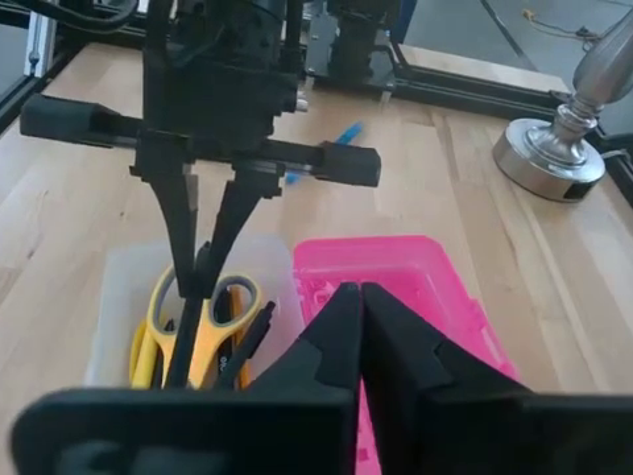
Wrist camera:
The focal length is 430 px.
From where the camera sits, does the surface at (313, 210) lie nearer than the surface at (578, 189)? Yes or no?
yes
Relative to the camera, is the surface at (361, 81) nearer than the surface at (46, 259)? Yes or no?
no
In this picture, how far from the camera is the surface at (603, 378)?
34.9 cm
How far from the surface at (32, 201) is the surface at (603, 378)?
50.3 cm
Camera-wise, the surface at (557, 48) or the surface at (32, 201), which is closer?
the surface at (32, 201)
